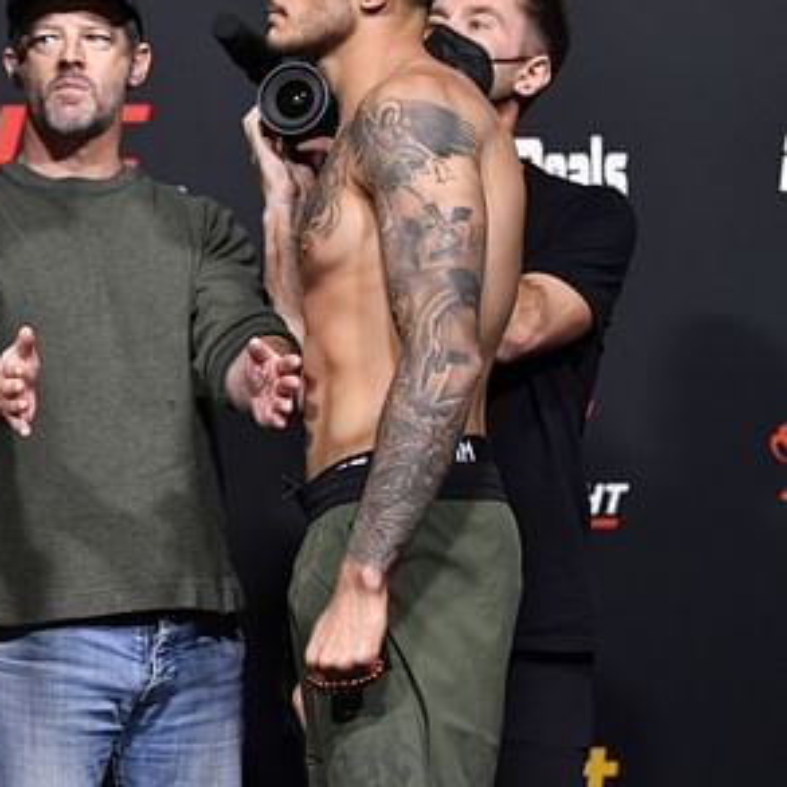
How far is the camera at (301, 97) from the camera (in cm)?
274.0
